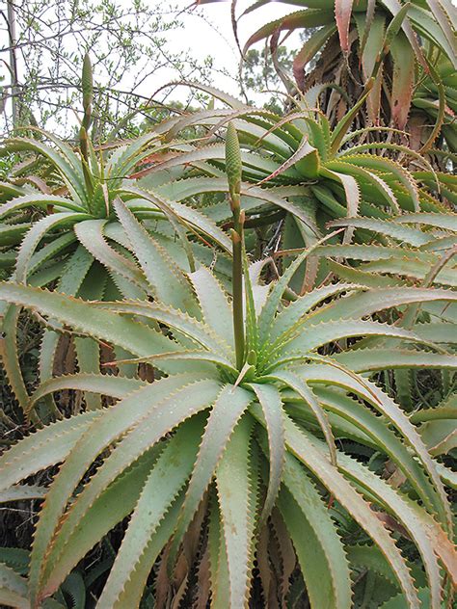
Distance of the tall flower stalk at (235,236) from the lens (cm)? 193cm
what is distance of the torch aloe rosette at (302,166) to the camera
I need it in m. 2.90m
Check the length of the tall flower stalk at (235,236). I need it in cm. 46cm
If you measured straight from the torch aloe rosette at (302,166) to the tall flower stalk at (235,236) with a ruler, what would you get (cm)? 102cm
